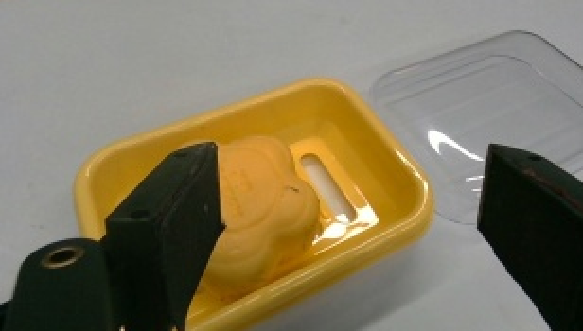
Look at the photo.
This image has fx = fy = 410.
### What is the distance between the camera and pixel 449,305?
17.3cm

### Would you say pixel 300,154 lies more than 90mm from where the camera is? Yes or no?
yes

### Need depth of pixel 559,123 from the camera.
23.4cm

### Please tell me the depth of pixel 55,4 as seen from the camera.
29.1cm

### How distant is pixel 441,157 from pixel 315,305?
10.5cm

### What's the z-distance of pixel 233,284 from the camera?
13.8cm

